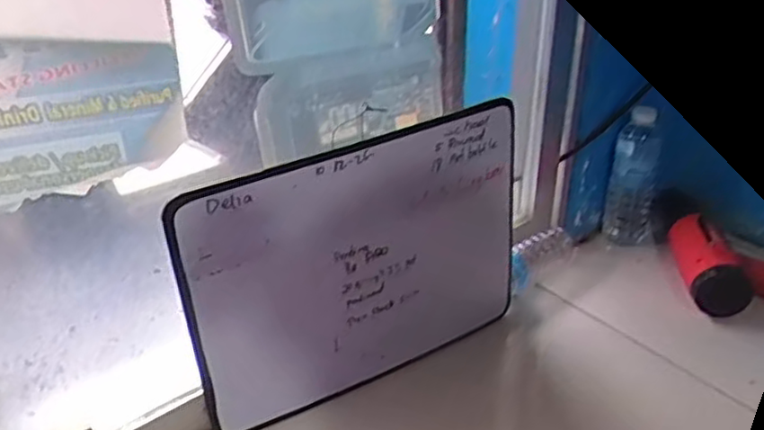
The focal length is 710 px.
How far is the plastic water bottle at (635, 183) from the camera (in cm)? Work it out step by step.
Edges: (641, 105), (625, 245)
Real span ~ 20.4 cm
Span in pixels = sqrt((641 - 625)**2 + (245 - 105)**2) = 141 px
Depth = focal length * real span / span in pixels = 710 * 20.4 / 141 = 102.7 cm
